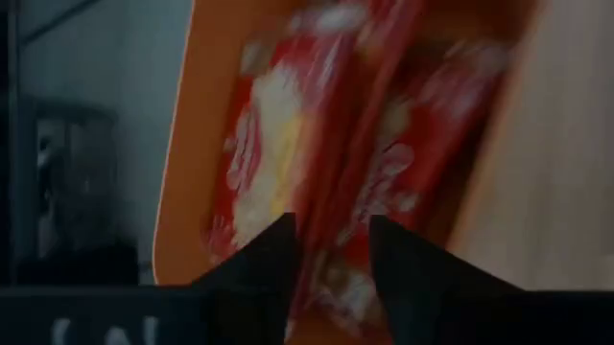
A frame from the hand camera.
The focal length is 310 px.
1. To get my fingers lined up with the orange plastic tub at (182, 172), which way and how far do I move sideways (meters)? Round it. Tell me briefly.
It's 0.10 m to the left.
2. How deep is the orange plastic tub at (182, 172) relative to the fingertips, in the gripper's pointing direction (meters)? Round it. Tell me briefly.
0.11 m or so.
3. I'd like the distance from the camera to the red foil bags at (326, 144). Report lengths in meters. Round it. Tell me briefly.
Looks like 0.16 m.
